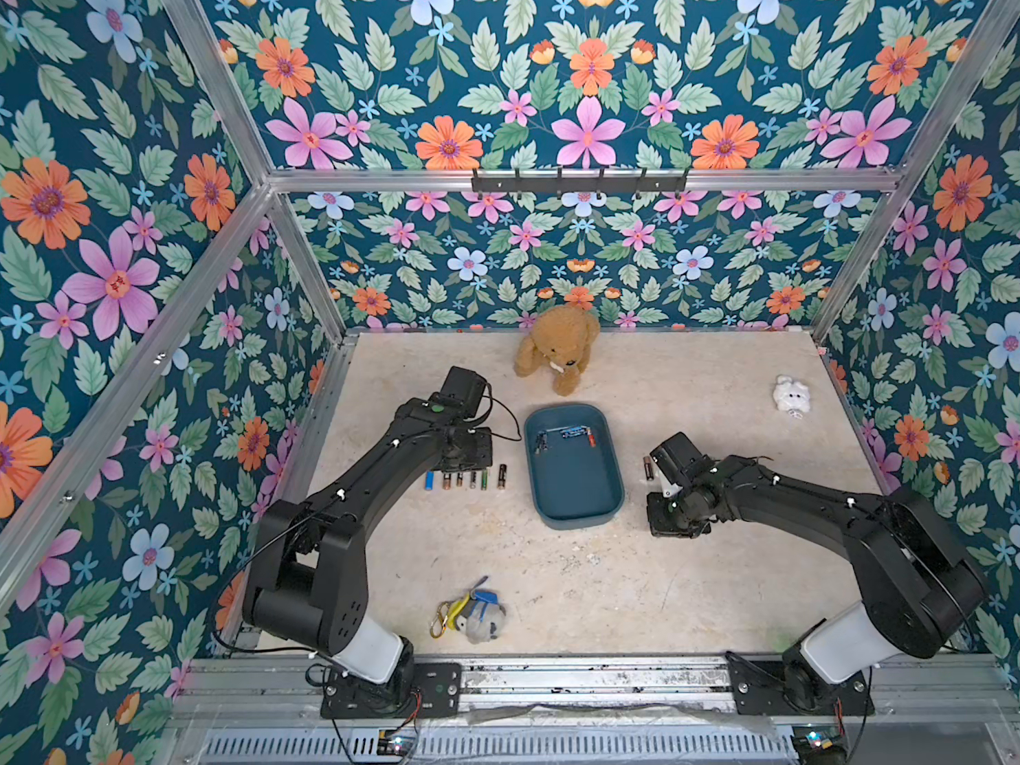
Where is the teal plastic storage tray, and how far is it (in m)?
(577, 485), 0.947 m
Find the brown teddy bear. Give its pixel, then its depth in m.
(559, 341), 0.979 m
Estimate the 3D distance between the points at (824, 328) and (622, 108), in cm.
74.3
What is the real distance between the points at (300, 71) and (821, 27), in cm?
82.5
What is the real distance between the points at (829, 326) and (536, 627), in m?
0.970
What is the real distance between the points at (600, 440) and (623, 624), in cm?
33.7
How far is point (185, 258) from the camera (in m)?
0.777
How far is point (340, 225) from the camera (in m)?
1.042
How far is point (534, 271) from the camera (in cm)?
114.1
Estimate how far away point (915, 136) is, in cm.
90.0
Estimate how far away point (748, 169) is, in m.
0.955
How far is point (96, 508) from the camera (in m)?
0.631
